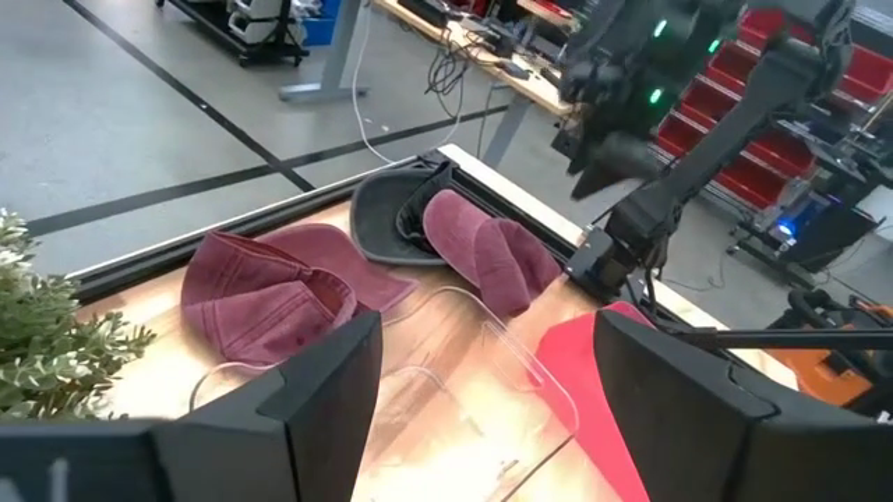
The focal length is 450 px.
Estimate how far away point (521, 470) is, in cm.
43.9
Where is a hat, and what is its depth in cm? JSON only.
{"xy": [497, 255], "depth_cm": 56.6}
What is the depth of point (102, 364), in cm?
20.4
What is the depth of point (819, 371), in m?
2.080
